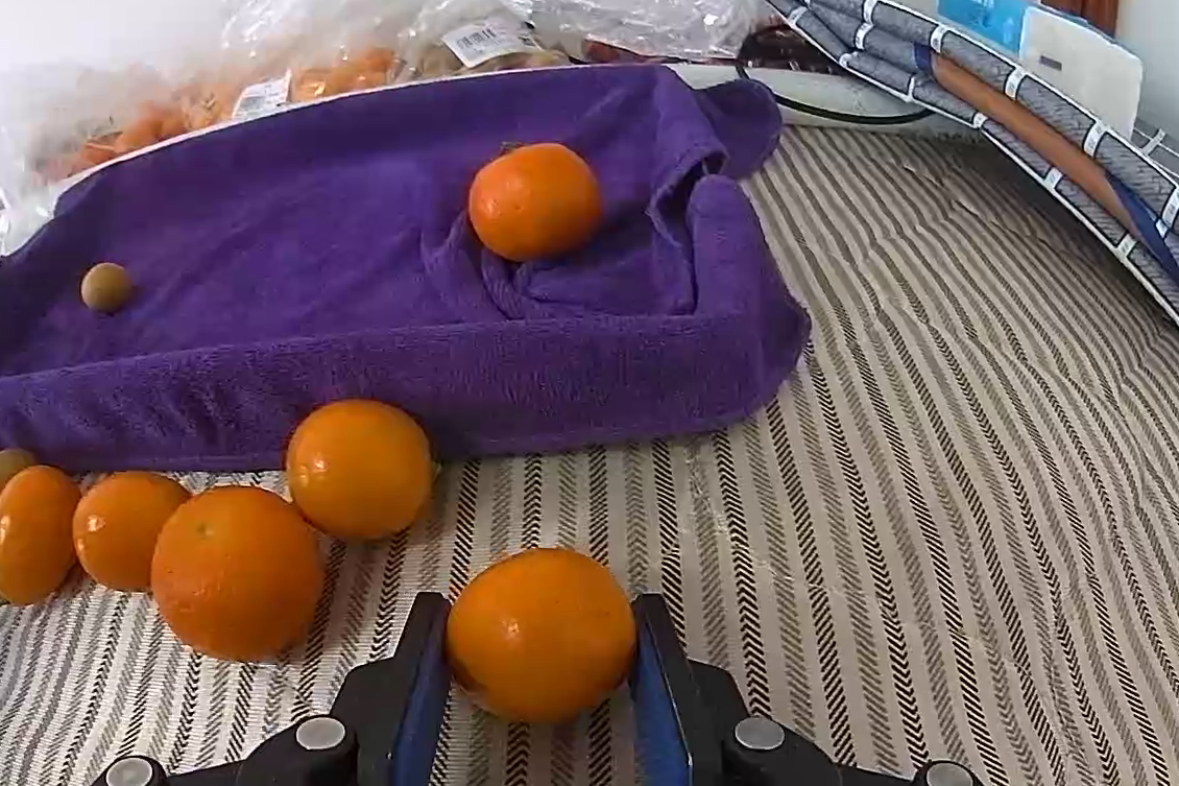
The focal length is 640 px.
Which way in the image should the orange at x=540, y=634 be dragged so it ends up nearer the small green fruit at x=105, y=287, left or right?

Left.

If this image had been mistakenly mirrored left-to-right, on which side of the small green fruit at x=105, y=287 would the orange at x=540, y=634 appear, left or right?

Left.

